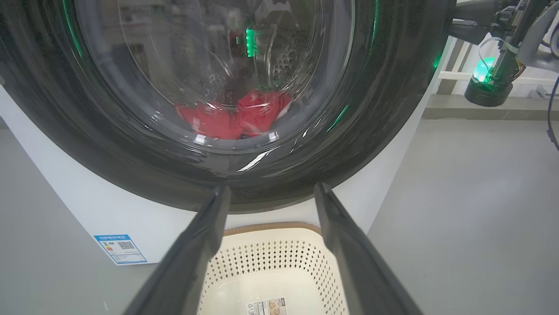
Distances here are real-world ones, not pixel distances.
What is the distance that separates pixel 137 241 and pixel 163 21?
399mm

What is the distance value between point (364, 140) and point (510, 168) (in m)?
1.011

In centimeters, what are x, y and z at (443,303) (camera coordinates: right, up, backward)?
(36.0, -29.7, -45.1)

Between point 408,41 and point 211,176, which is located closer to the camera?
point 408,41

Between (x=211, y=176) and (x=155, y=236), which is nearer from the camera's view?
(x=211, y=176)

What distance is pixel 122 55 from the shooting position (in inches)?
10.57

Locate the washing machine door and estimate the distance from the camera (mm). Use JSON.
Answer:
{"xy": [393, 110], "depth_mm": 260}

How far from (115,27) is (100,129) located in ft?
0.414

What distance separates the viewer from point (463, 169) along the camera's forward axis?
83.2 cm

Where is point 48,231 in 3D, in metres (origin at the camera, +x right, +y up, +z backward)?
(-0.650, -0.177, -0.567)

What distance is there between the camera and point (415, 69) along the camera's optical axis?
0.762ft

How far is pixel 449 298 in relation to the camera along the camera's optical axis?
0.459m

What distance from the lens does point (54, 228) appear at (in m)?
0.575

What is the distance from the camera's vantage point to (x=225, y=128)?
342 mm

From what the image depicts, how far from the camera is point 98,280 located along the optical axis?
18.50 inches

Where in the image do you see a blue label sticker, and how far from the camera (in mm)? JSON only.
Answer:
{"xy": [120, 249], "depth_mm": 436}

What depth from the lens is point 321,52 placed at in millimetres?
281

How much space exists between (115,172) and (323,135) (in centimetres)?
28.8

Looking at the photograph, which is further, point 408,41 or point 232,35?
point 232,35
